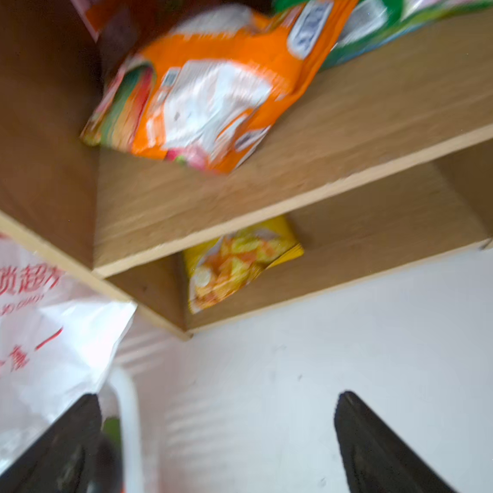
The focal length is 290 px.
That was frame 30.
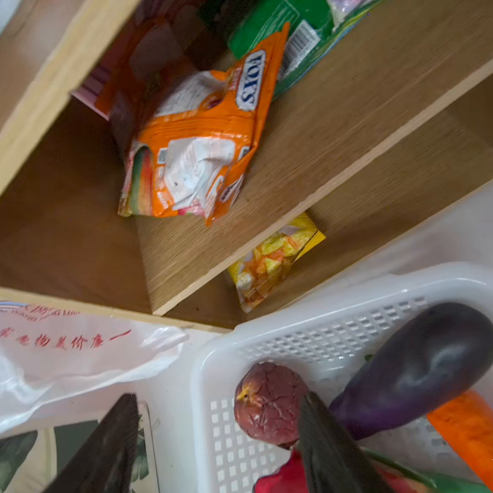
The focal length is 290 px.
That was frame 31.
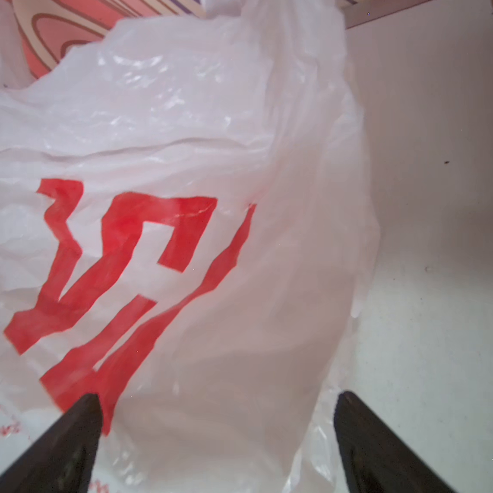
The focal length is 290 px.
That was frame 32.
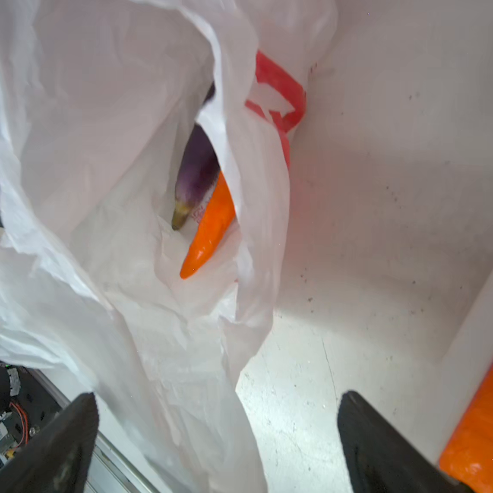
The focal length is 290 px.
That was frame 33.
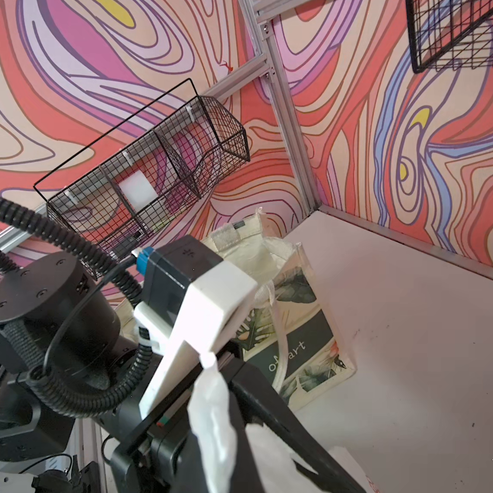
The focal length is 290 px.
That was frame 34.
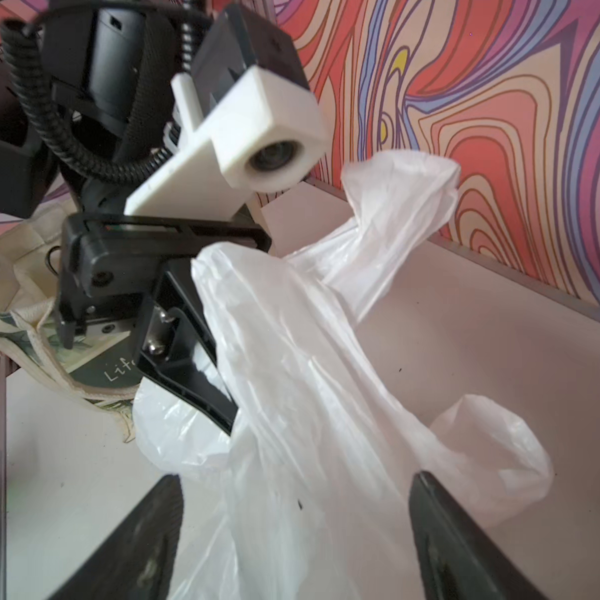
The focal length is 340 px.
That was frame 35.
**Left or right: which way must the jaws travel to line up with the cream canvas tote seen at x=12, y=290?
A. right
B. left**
B

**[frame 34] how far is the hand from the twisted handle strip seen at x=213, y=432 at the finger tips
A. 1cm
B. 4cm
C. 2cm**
C

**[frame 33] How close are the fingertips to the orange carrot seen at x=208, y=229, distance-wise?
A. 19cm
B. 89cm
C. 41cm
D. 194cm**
A

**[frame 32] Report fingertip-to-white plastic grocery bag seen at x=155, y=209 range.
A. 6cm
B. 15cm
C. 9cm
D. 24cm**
B

